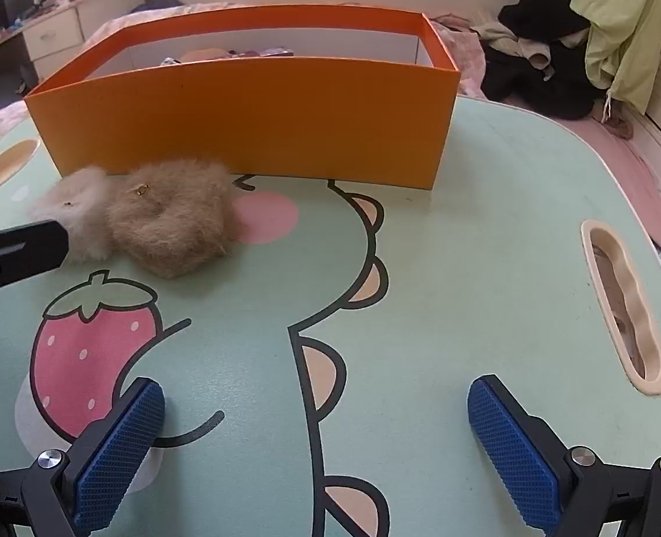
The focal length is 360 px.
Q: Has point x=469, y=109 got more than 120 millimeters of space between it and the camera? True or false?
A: true
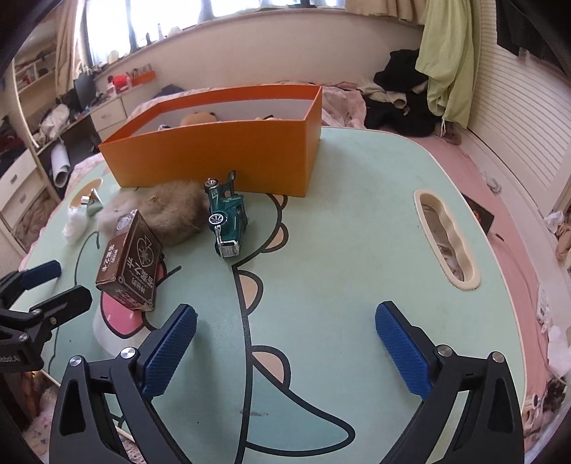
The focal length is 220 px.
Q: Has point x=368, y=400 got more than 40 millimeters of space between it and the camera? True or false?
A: true
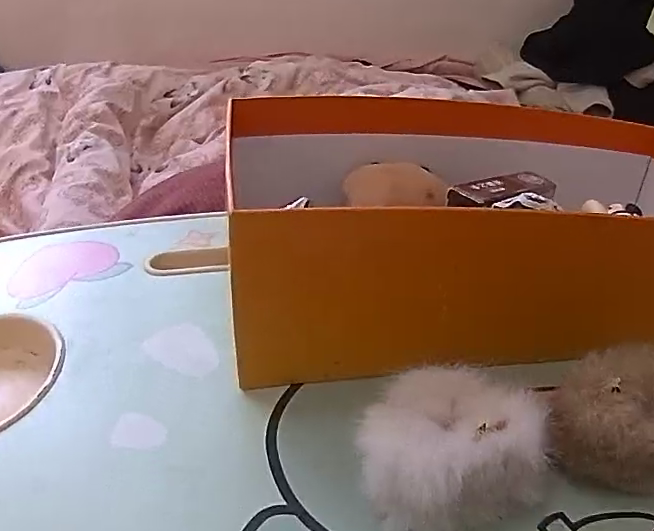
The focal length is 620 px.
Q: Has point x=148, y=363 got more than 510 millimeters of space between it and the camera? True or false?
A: false
